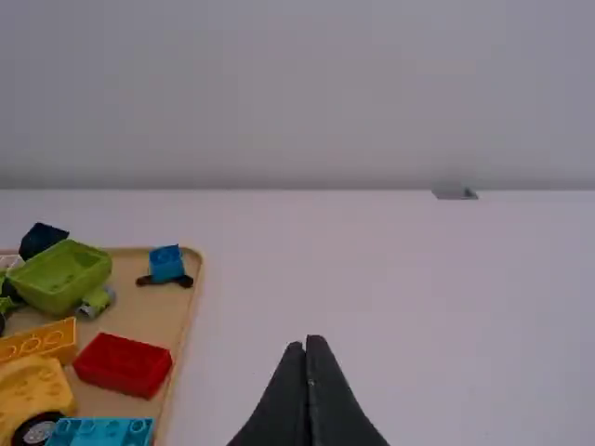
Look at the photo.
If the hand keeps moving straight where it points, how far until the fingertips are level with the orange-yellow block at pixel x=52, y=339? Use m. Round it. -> 0.16 m more.
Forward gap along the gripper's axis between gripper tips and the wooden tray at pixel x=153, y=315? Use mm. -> 201 mm from the fingertips.
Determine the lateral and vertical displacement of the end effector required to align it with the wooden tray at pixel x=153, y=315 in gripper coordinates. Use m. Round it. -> The in-plane displacement from the gripper axis to the wooden tray at pixel x=153, y=315 amounts to 0.14 m to the left and 0.15 m down.
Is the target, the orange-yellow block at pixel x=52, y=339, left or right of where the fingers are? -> The orange-yellow block at pixel x=52, y=339? left.
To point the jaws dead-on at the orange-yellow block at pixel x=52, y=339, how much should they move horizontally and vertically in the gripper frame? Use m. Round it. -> Move the gripper 0.21 m to the left and 0.14 m down.
